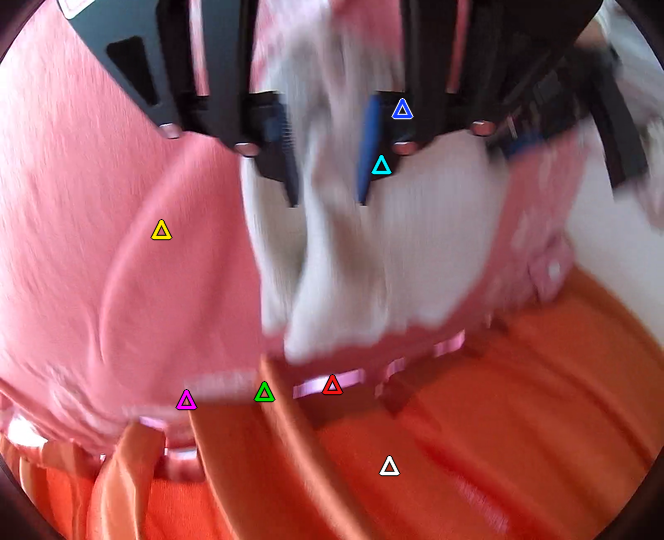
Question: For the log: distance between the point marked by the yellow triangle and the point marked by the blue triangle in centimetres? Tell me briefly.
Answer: About 18.1 cm apart.

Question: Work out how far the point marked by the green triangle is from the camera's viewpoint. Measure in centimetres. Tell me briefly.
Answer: That's 28.2 cm.

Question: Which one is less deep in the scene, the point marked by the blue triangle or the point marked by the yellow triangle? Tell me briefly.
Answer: The point marked by the blue triangle, by the look of it.

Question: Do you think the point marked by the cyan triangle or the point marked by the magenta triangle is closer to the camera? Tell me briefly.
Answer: Should be the point marked by the cyan triangle.

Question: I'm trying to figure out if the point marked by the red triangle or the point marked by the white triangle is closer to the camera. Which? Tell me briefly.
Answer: The point marked by the white triangle is in front.

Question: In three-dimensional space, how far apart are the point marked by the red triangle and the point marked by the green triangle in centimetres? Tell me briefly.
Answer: I'd say 13.7 cm.

